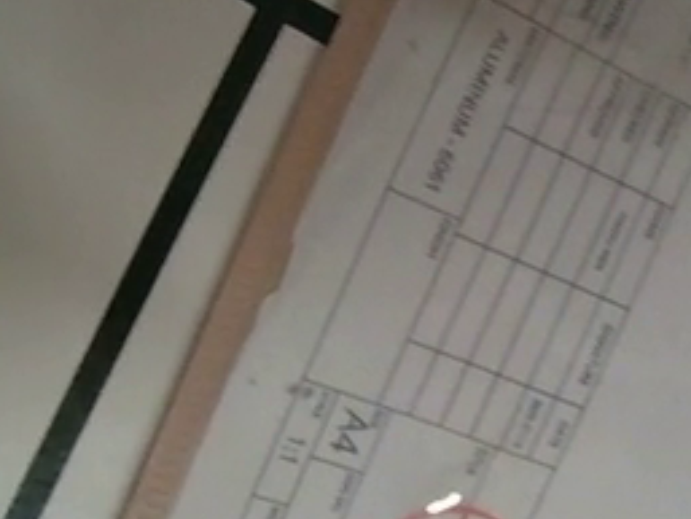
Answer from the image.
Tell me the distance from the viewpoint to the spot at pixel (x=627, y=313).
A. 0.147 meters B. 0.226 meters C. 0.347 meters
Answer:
A. 0.147 meters
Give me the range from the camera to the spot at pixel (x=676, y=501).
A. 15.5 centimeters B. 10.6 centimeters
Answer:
A. 15.5 centimeters
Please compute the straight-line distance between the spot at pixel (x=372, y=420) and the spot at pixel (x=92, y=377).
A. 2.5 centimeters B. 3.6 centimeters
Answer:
B. 3.6 centimeters
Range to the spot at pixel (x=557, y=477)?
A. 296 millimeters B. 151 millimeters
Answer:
B. 151 millimeters
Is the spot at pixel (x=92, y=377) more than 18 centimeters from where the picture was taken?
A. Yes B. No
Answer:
B. No
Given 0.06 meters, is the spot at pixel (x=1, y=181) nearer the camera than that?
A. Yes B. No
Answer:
B. No
